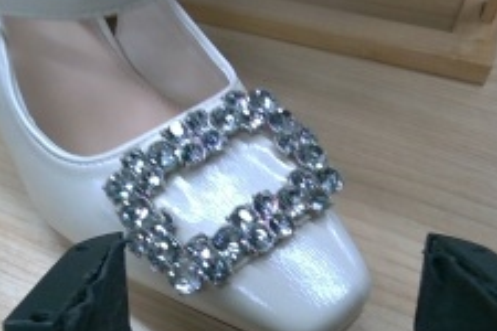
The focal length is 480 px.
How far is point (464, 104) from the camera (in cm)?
19.8
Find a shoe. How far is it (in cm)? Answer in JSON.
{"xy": [162, 155], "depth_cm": 11.8}
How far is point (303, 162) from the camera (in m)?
0.122
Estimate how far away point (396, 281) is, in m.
0.149
